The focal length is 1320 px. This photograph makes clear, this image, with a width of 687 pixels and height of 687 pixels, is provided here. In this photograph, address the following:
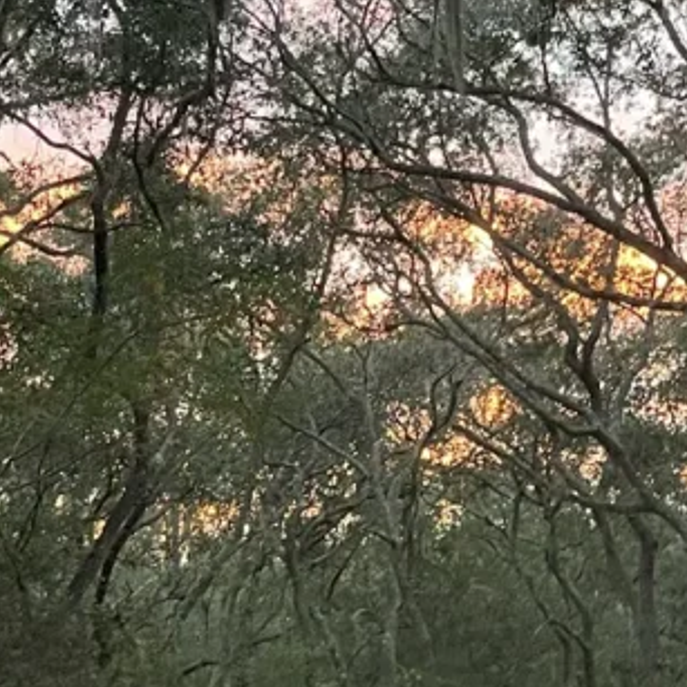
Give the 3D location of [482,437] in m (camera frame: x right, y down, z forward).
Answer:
(2.14, 1.45, 20.28)

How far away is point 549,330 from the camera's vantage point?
57.3 feet

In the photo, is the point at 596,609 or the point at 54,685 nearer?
the point at 54,685

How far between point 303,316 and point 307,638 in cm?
776

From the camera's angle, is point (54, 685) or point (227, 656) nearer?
point (54, 685)

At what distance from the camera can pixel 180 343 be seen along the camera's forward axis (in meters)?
10.4

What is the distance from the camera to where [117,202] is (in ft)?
40.0

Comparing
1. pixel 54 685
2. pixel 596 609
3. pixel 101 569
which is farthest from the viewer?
pixel 596 609

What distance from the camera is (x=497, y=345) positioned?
1750cm

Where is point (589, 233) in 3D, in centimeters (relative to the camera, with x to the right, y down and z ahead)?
(294, -131, 1568)

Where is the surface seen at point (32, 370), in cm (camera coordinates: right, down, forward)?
(-230, 20, 979)

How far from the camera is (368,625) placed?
81.5 ft

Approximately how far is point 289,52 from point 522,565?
16.4 metres

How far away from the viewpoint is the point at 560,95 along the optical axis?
40.1 ft

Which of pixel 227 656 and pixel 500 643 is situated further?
pixel 500 643

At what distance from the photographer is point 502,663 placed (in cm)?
2361

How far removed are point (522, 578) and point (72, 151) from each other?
51.8ft

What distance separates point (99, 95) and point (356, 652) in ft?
49.3

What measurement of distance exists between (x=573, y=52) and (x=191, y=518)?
10.3m

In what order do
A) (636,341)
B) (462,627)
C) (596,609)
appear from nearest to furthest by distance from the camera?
(636,341)
(462,627)
(596,609)

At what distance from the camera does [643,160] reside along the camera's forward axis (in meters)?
14.6

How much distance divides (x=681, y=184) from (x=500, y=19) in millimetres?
4674

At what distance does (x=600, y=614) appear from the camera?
94.3ft
